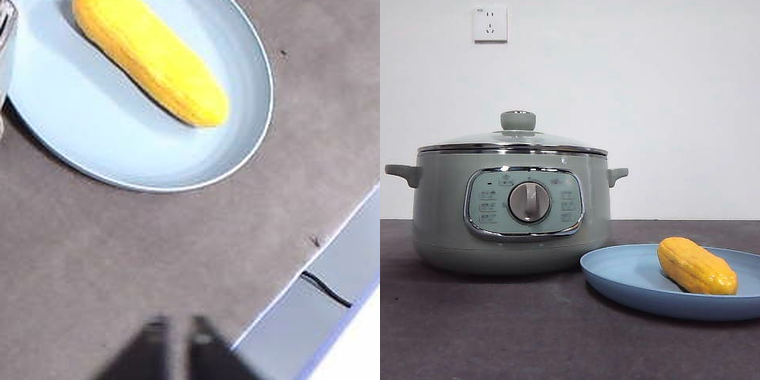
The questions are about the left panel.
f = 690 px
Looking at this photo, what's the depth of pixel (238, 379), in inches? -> Approximately 4.0 inches.
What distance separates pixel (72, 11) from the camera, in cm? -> Approximately 49.0 centimeters.
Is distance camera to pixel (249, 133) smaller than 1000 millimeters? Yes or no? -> Yes.
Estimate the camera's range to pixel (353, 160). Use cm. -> Approximately 53.7 centimeters.
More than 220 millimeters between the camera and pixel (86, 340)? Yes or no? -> Yes.
